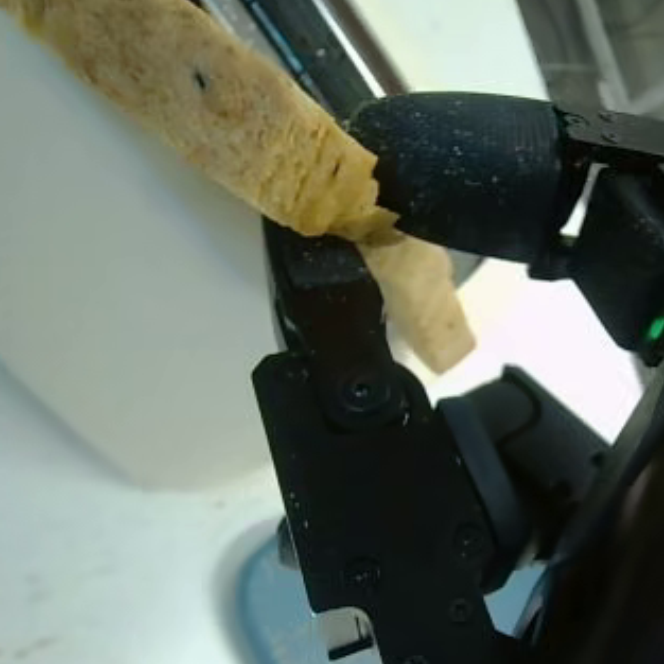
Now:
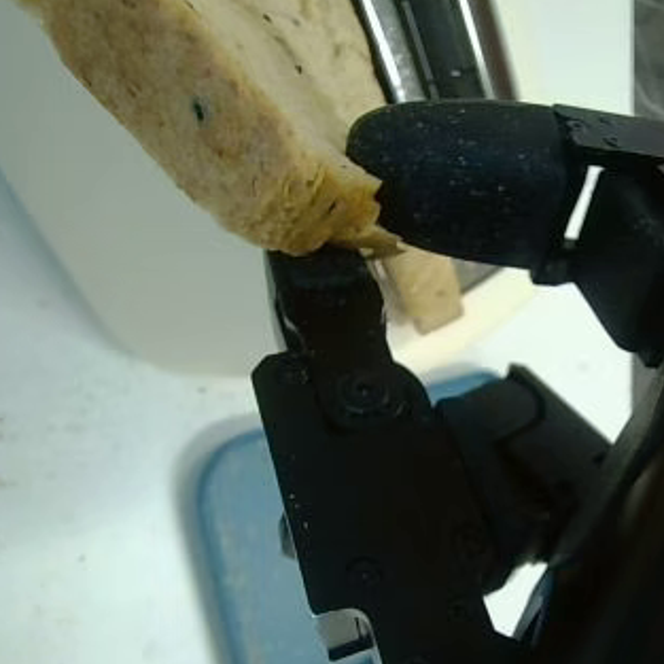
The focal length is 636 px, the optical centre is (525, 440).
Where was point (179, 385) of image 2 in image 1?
[196, 505]
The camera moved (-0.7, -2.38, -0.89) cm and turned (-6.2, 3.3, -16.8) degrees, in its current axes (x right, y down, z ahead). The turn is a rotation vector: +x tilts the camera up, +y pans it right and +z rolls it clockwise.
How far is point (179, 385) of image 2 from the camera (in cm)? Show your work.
Match in image 1: (196, 505)
Lens distortion: small
Corrected for the turn = (196, 505) rotated by (6.2, -3.3, 16.8) degrees = (153, 331)
Shift in y = 331 - 385 = -54 px
Pixels from centre = 331 - 440 = -109 px
Depth = (focal length * move down - pixels from centre * move ahead) / shift = (636 * (-2.38) - (-109) * (-0.89)) / (-54) = (-1513.68 - 97.01) / (-54) = -1610.69 / (-54) = 29.8 cm
